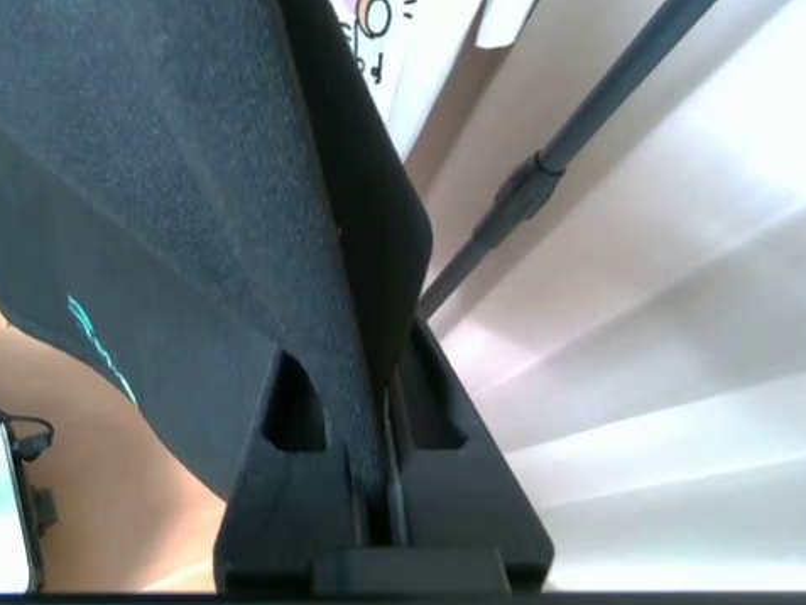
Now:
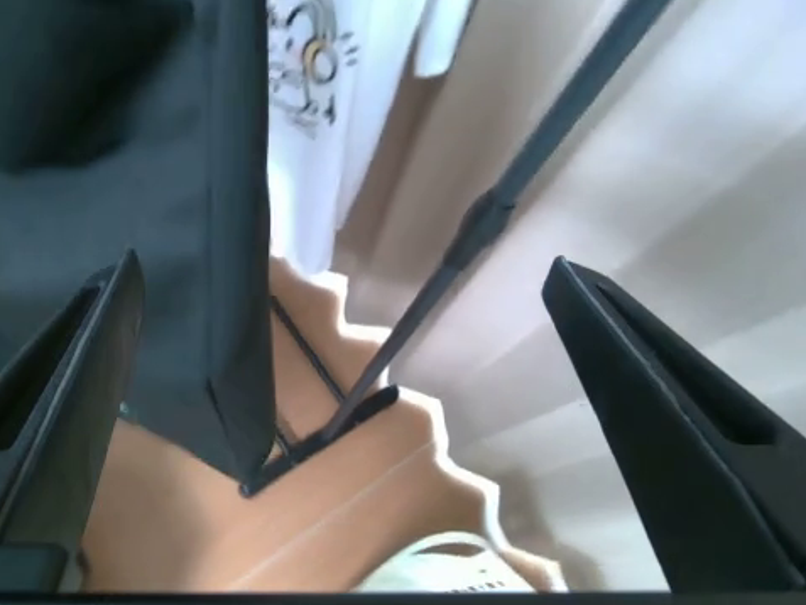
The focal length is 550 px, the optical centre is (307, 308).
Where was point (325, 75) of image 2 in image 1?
[377, 28]
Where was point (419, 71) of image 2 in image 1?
[481, 42]
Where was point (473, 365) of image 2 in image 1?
[489, 378]
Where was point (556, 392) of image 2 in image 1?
[575, 417]
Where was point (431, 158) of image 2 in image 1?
[479, 144]
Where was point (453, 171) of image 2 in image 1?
[500, 161]
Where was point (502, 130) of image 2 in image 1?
[561, 118]
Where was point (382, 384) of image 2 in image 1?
hidden
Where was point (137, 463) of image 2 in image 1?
[123, 421]
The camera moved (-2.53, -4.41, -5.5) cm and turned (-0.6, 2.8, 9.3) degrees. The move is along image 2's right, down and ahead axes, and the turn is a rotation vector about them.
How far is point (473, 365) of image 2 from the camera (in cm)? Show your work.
In image 1: (489, 378)
Lens distortion: small
Corrected for the turn = (489, 378) rotated by (0.6, -2.8, -9.3) degrees = (468, 343)
Disparity in y = 343 - 365 = -22 px
Pixels from centre = 343 - 308 = 35 px
Depth = (focal length * move down - pixels from centre * move ahead) / disparity = (550 * (-4.41) - 35 * (-5.5)) / (-22) = (-2425.5 - (-192.5)) / (-22) = -2233 / (-22) = 101.5 cm
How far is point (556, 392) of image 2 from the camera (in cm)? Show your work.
In image 1: (575, 417)
Lens distortion: small
Corrected for the turn = (575, 417) rotated by (0.6, -2.8, -9.3) degrees = (555, 367)
Disparity in y = 367 - 392 = -25 px
Pixels from centre = 367 - 308 = 59 px
Depth = (focal length * move down - pixels from centre * move ahead) / disparity = (550 * (-4.41) - 59 * (-5.5)) / (-25) = (-2425.5 - (-324.5)) / (-25) = -2101 / (-25) = 84.0 cm
